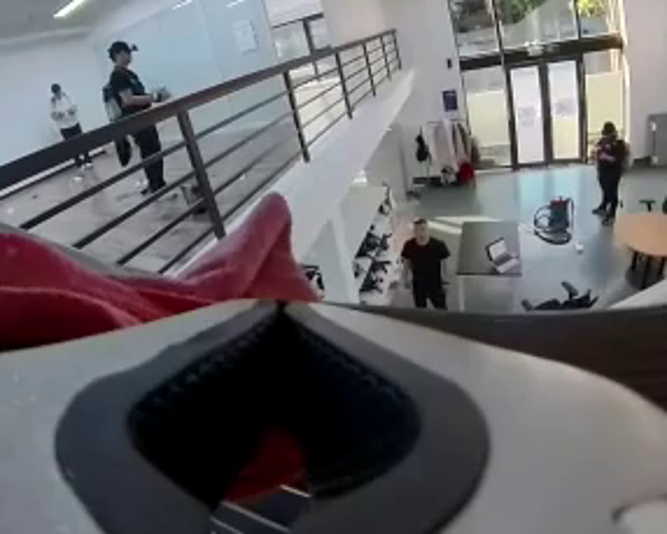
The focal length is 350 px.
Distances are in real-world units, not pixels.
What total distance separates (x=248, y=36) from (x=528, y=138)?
597.2 centimetres

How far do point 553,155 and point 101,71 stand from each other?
941.3 centimetres

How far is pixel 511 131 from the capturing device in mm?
6671

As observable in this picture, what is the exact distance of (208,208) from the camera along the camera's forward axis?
1.82 meters

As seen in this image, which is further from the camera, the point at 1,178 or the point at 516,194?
the point at 516,194

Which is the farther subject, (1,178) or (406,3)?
(406,3)

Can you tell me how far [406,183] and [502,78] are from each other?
118.45 inches

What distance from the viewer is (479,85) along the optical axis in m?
6.22

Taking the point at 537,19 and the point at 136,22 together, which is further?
the point at 537,19

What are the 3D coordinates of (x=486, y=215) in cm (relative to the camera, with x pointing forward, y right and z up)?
(621.6, 273.6, 79.0)

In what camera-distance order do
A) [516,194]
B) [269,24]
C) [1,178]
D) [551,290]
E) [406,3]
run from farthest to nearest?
[516,194]
[406,3]
[551,290]
[269,24]
[1,178]

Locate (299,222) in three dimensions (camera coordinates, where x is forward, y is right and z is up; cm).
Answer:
(236.4, -22.2, 28.8)

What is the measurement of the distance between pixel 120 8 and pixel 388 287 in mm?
6142

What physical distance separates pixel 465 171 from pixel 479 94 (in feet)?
5.25

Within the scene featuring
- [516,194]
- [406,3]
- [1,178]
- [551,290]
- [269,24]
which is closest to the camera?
[1,178]

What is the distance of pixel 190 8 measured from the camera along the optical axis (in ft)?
12.71

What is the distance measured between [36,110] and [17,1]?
1959mm

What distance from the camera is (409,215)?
678.4 cm

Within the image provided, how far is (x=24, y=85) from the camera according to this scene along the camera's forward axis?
13.108 ft

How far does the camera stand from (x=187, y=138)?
1.59 meters

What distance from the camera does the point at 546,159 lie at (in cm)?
684.9

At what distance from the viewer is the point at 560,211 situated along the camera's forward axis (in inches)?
214.10

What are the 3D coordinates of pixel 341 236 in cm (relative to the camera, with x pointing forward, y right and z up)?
(313.5, 7.4, 25.9)
